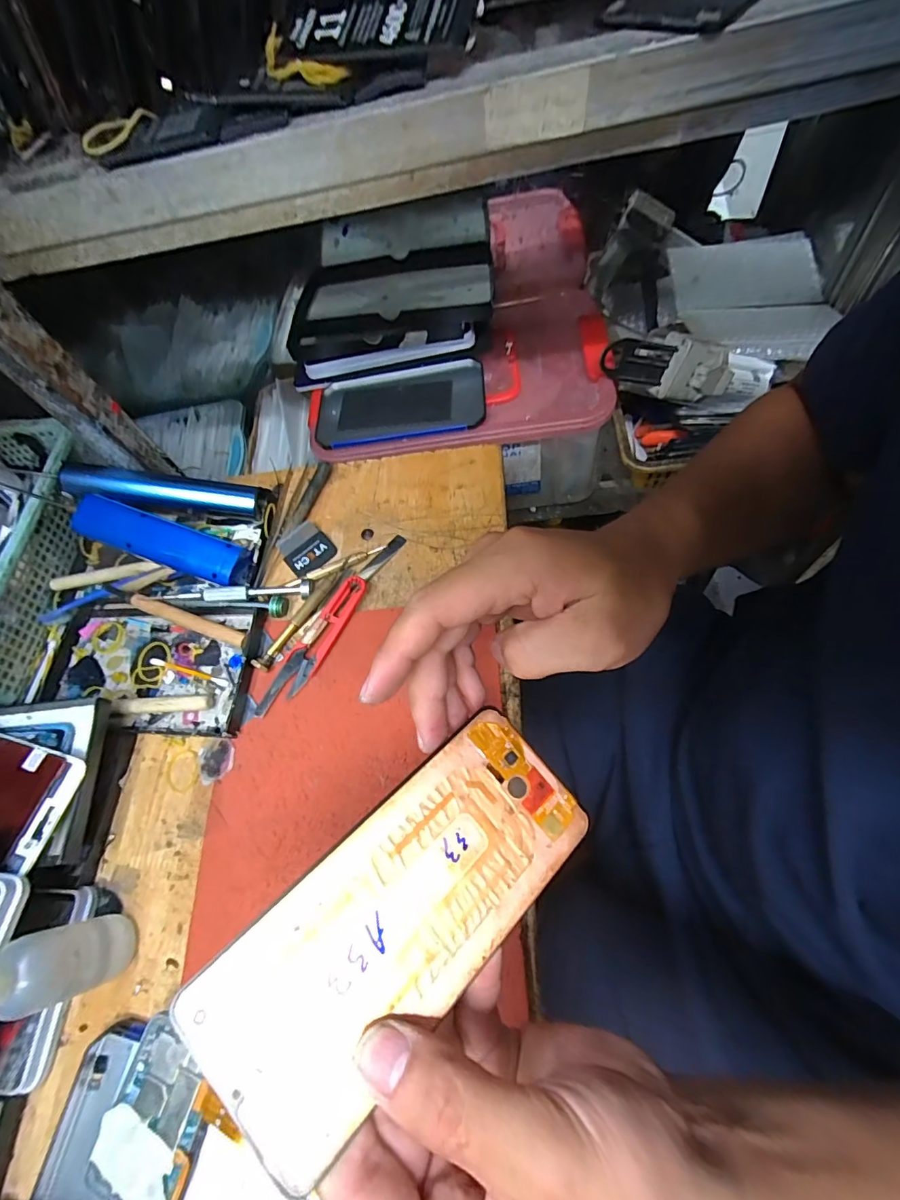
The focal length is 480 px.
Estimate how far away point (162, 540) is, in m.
0.37
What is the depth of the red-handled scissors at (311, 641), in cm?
35.8
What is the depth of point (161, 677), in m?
0.36
